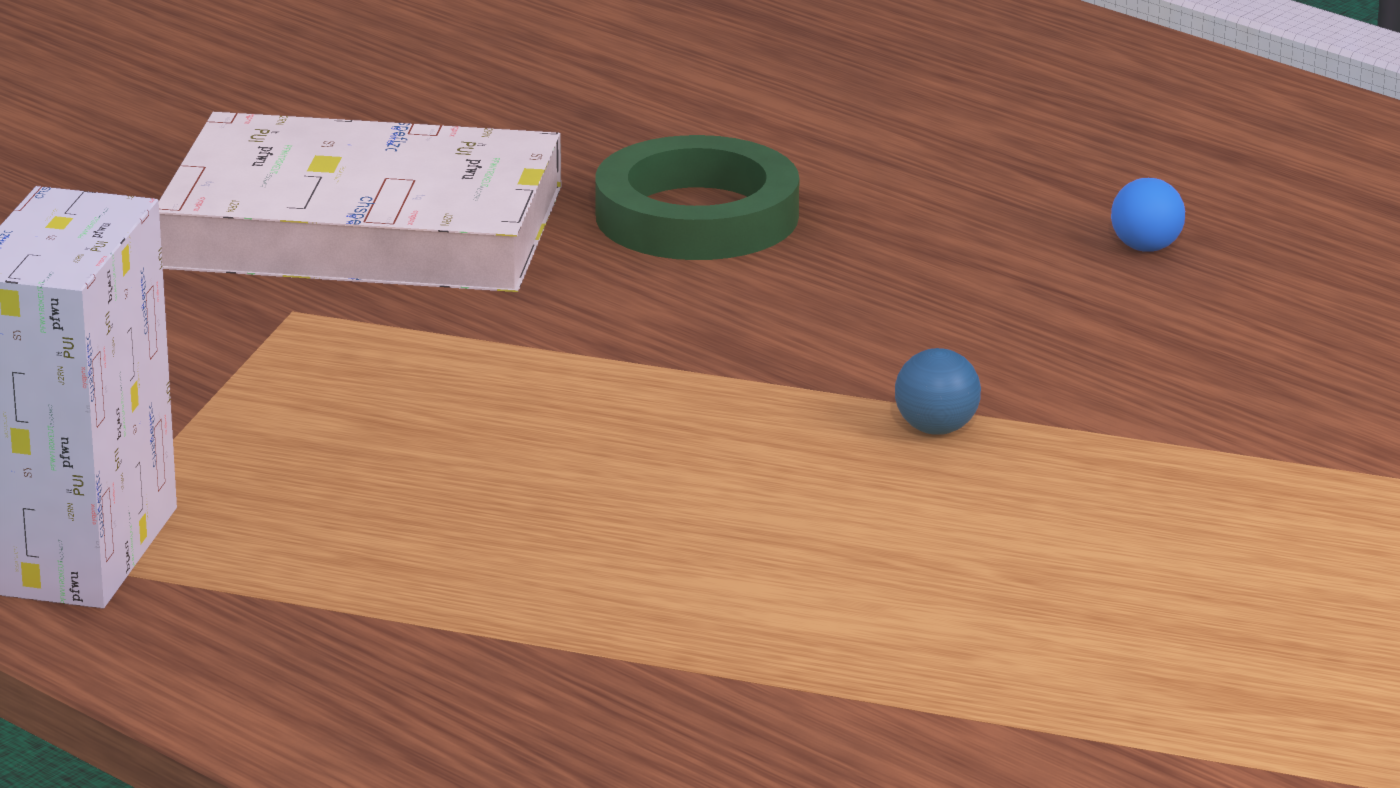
distance from camera to the book located at 361,201	2.4 metres
estimated depth of the surface at 157,84	2.6 metres
the surface at 758,172 camera depth	2.4 metres
the surface at 401,379 distance from lens	2.2 metres
